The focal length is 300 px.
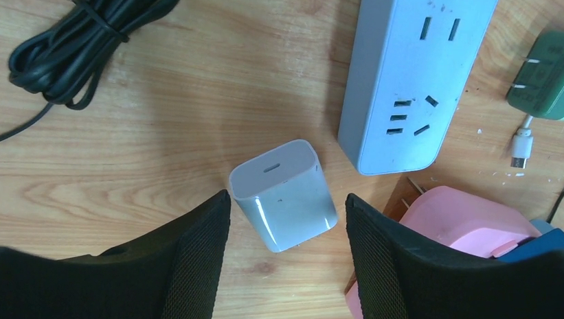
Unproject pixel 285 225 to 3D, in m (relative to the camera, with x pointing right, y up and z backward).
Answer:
(0.002, -0.030, -0.137)

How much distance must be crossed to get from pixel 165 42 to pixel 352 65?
77 millimetres

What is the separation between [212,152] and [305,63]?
59 mm

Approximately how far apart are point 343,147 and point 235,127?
5.3 centimetres

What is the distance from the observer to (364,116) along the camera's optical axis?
123mm

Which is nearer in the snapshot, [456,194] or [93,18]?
[93,18]

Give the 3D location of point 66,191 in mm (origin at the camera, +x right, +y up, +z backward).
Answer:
(-97, -14, -134)

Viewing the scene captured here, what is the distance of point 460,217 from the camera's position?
0.15 meters

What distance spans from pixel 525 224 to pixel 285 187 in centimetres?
17.7

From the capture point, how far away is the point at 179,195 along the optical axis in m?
0.15

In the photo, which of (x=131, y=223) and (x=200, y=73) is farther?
(x=131, y=223)

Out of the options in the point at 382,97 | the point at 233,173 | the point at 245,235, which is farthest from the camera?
the point at 245,235

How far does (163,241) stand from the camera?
0.09 metres

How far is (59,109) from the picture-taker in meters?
0.12

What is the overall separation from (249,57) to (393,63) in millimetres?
57

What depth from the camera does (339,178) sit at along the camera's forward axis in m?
0.17

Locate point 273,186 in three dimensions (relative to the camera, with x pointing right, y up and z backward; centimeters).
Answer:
(-0.4, -1.2, -12.6)

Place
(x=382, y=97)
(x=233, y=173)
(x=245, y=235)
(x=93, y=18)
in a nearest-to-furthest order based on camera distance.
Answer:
(x=93, y=18) → (x=382, y=97) → (x=233, y=173) → (x=245, y=235)

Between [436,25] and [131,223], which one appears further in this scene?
[131,223]

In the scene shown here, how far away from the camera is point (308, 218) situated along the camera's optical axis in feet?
0.46

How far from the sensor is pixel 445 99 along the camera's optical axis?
125 mm

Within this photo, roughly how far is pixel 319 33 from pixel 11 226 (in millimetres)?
164

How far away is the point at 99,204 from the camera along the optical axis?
142mm
